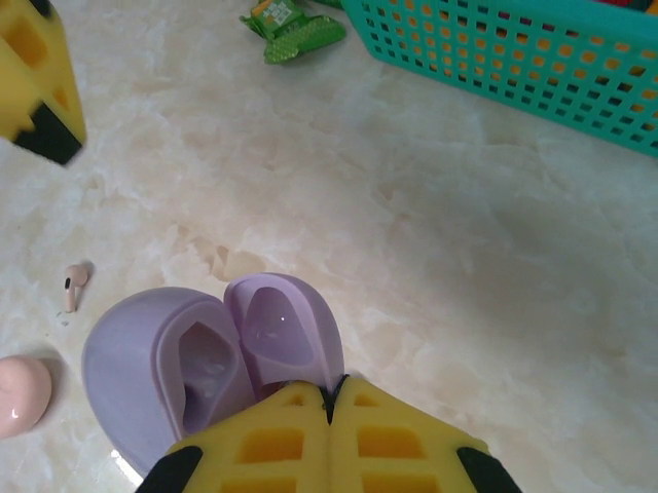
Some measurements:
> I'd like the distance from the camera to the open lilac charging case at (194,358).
3.0 inches.
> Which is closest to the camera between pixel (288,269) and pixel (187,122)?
Pixel (288,269).
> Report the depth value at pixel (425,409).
8.5 inches.
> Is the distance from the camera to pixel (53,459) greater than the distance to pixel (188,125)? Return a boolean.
False
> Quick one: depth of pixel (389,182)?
10.5 inches.
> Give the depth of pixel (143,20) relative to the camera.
14.8 inches.
